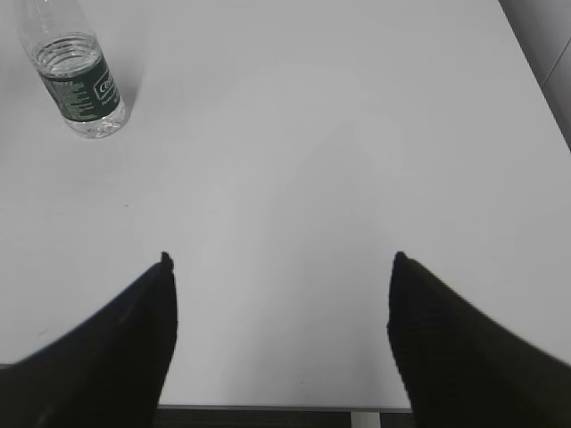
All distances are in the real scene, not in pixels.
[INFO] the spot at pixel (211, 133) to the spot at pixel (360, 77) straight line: 19 cm
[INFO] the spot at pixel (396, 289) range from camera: 11 cm
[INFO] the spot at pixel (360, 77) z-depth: 51 cm
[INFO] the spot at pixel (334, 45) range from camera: 55 cm
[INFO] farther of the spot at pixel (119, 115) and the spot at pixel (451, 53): The spot at pixel (451, 53)
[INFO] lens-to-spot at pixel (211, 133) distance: 46 cm
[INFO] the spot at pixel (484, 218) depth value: 40 cm
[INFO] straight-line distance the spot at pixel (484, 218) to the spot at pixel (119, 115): 37 cm
